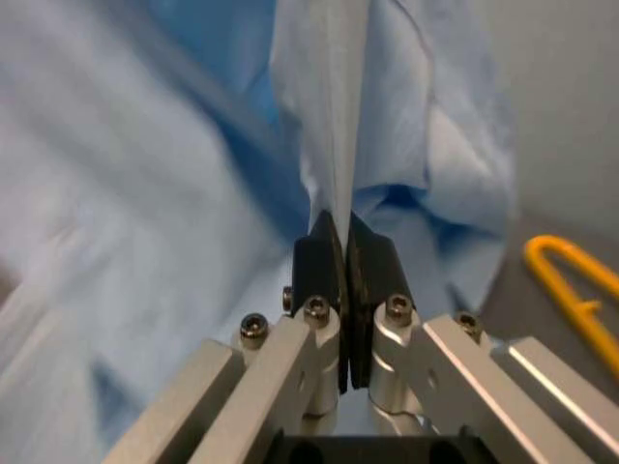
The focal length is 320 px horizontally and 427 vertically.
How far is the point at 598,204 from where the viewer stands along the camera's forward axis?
355mm

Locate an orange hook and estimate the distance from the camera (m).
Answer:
(558,284), 0.262 m

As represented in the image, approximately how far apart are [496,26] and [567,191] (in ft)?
0.55

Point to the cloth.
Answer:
[334, 116]

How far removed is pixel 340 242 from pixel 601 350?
0.778ft

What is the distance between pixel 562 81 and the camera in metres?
0.34

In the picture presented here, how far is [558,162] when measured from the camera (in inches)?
14.37

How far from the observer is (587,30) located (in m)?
0.32

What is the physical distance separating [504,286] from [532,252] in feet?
0.16

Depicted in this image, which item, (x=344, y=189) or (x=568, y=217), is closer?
(x=344, y=189)

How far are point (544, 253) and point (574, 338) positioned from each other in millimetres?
75

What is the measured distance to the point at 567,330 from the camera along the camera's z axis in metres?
0.24

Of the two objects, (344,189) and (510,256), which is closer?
(344,189)

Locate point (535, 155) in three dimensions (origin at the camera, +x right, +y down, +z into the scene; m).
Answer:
(0.277, -0.072, 0.376)

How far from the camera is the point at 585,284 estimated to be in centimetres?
27.2

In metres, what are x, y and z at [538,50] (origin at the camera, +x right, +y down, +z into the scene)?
(0.256, -0.152, 0.344)

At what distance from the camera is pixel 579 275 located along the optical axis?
279 mm

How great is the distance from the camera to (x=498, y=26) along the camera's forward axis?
1.170 feet
